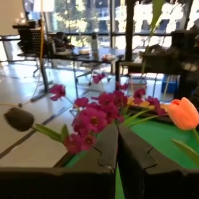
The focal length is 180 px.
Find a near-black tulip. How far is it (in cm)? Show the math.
Location: (19, 118)
Opposite edges: (6, 113), (32, 126)
Size in pixels = √((32 − 6)² + (126 − 113)²) = 29 px
Real size ≈ 4.5 cm
Distance from the camera = focal length × real size ÷ size in pixels = 180 × 4.5 ÷ 29 = 27.9 cm
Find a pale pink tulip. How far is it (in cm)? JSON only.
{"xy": [182, 113], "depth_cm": 23.9}
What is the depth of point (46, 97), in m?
3.085
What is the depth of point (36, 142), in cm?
202.9
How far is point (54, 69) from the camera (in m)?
4.419
